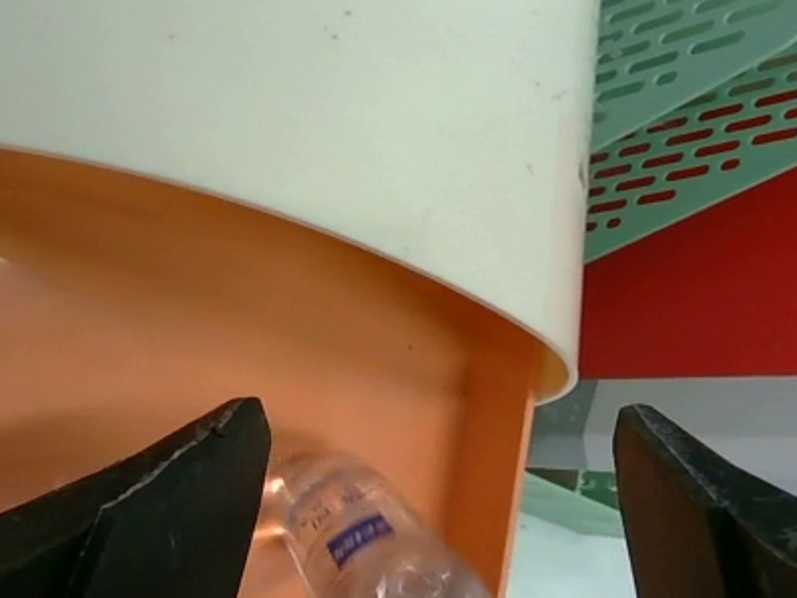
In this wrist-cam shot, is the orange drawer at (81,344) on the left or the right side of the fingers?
left

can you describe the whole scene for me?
two dark gripper fingers reach in from the bottom corners, over an orange compartment with a pale curved front. a shiny see-through item with a small printed label lies inside it. off to the right there are green perforated pieces, a red surface and some pale areas.

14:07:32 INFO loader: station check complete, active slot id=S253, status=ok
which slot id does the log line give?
the slot id is S253.

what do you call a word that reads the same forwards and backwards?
it's called a palindrome.

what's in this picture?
a close-up of an orange container with a white curved edge and a clear plastic item inside, seen between two dark gripper fingers.

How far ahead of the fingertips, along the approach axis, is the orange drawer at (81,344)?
0.027 metres

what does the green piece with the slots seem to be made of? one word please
plastic

